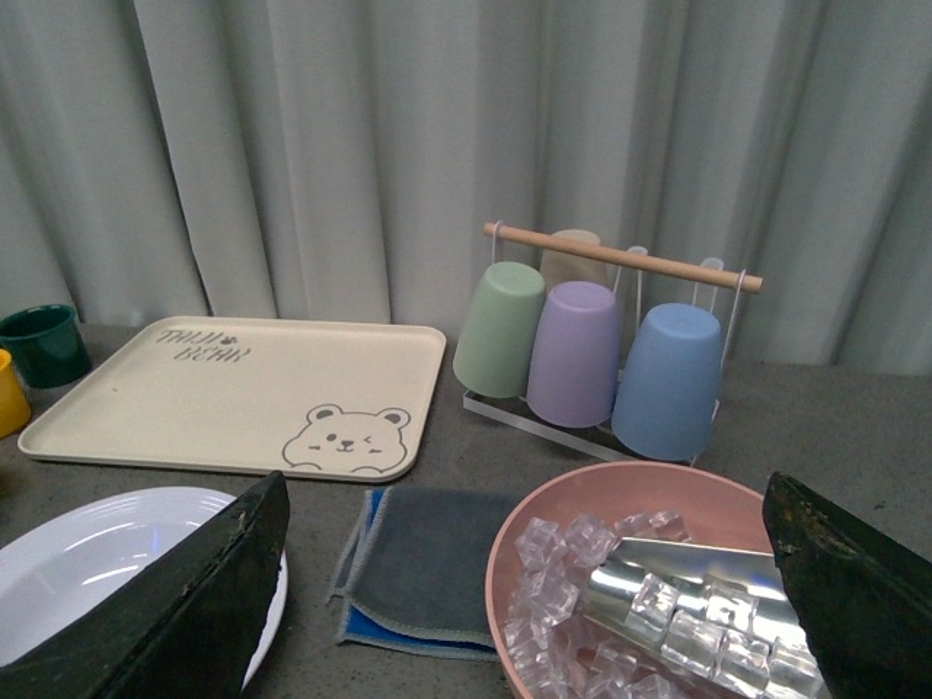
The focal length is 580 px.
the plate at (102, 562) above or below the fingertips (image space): below
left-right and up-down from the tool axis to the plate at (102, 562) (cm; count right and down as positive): -27, 27
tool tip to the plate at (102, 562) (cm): 44
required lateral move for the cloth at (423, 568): left
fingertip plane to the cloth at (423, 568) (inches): 8
